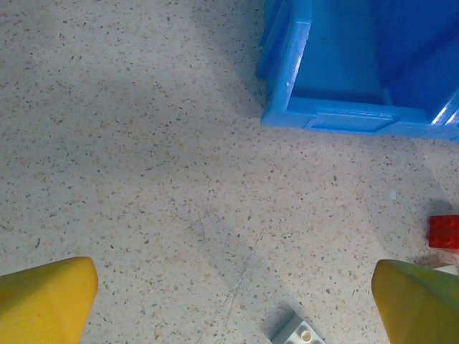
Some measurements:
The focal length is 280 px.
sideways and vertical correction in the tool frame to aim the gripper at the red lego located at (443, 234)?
7.8 inches right, 3.9 inches down

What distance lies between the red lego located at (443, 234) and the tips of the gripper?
around 10.3 inches

